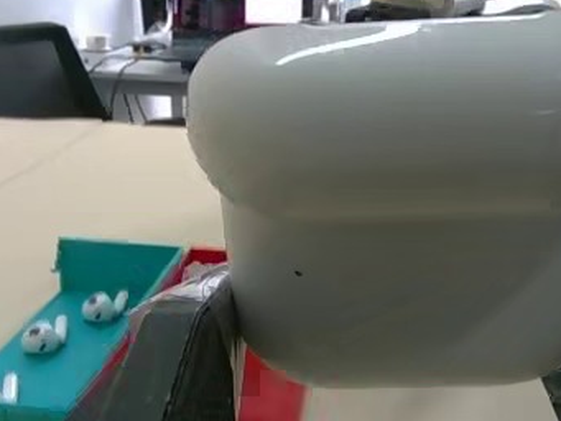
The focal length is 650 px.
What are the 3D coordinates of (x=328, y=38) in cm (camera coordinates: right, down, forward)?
(0.5, -2.0, 7.6)

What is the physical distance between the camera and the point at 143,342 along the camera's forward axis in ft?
0.247

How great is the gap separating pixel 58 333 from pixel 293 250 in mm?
283

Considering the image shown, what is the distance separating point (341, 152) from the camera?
72 millimetres

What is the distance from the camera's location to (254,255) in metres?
0.088

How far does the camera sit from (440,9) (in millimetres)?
324

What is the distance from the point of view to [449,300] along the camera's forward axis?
0.274ft

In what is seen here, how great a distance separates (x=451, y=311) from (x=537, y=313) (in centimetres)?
1.1

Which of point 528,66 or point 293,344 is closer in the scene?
point 528,66

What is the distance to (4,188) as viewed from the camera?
1.976 ft

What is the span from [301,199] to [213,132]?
13 millimetres

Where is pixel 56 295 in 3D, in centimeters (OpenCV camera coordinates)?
(-13.2, 5.1, 39.4)

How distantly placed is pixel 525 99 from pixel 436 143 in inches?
0.42

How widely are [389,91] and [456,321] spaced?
0.108 ft

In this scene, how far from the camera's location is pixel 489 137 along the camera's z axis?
0.228ft

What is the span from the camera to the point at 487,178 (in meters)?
0.072

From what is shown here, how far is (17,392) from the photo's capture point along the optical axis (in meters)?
0.292

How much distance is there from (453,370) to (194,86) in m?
0.051

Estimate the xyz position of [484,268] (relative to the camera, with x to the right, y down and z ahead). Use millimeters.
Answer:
(26, 8, 81)
